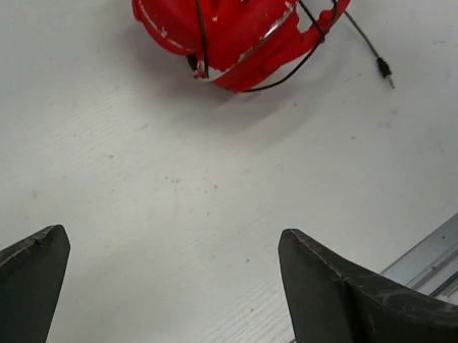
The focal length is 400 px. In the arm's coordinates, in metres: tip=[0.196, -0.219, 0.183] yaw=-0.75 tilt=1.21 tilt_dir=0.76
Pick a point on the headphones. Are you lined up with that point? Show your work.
Headphones: at (236, 42)
Spot straight below the gripper: (146, 280)
Offset right in the picture ≈ 0.052 m
Offset up in the picture ≈ 0.155 m
Picture right, in the arm's axes = (cos(yaw), sin(yaw)) = (cos(-0.75), sin(-0.75)) = (0.732, -0.682)
Picture up, in the arm's axes = (-sin(yaw), cos(yaw)) = (0.682, 0.732)
Move = offset right × picture right + offset up × picture up = 0.052 × (0.732, -0.682) + 0.155 × (0.682, 0.732) = (0.144, 0.078) m
Target = tip + move = (0.196, -0.219) + (0.144, 0.078) = (0.340, -0.141) m
Distance to move = √(0.144² + 0.078²) = 0.164 m
Lined up (within 0.02 m)? 0.164 ≥ 0.02, so no
